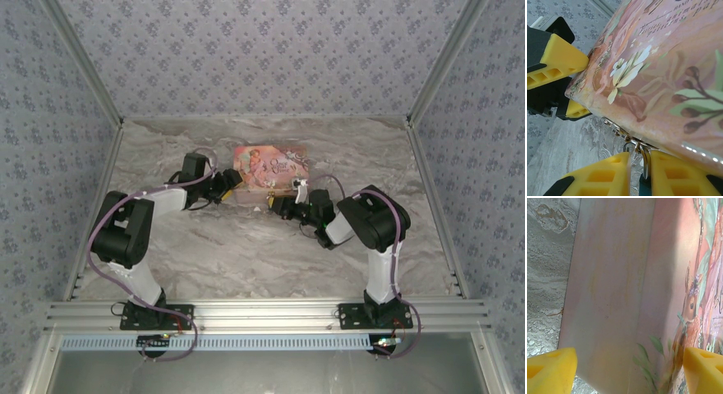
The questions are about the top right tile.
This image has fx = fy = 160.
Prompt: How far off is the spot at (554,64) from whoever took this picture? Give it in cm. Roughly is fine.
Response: Approximately 14 cm

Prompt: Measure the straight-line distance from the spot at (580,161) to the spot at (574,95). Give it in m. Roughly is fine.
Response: Approximately 0.17 m

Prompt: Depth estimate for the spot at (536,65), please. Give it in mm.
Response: Approximately 139 mm

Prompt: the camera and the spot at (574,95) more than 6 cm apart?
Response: Yes

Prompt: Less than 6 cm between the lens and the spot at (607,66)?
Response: No

